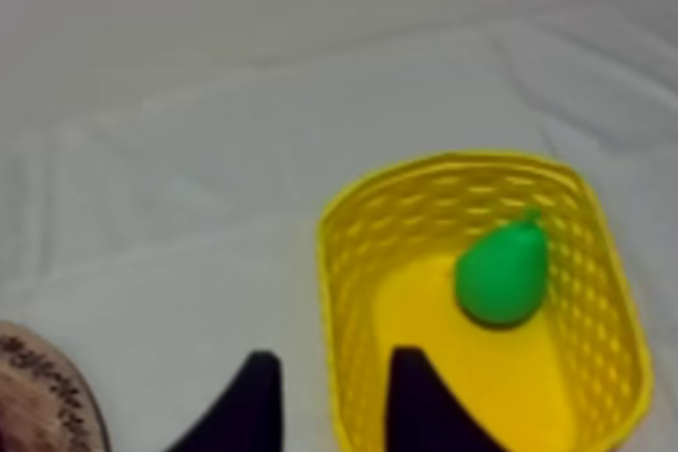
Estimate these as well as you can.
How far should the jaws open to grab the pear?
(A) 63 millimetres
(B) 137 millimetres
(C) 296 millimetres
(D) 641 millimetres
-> (A)
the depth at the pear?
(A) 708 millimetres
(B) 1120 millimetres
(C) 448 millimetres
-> (C)
